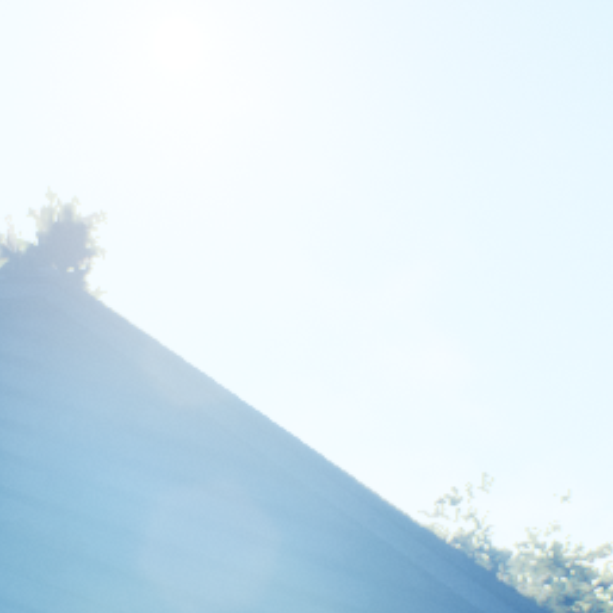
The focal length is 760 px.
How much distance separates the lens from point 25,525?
540 centimetres

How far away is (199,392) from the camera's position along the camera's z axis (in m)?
5.51

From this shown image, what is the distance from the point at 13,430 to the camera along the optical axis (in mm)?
5842

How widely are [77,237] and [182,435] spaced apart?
34640 millimetres

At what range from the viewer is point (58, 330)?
6.38m

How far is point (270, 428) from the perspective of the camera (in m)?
5.27

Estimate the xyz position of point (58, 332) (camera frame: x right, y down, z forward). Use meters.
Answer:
(-2.14, 0.24, 6.37)

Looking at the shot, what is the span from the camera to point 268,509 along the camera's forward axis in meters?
5.56

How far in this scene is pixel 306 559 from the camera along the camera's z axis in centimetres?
535

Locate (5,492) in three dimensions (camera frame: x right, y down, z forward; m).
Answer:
(-2.35, 1.44, 5.54)

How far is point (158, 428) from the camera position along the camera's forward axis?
5.90 m

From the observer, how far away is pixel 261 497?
561cm

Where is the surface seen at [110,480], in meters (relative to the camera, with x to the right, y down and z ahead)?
(-1.52, 1.35, 5.63)

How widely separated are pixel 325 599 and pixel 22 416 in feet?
9.25

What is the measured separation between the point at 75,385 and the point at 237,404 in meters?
1.59

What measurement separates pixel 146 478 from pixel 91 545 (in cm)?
66
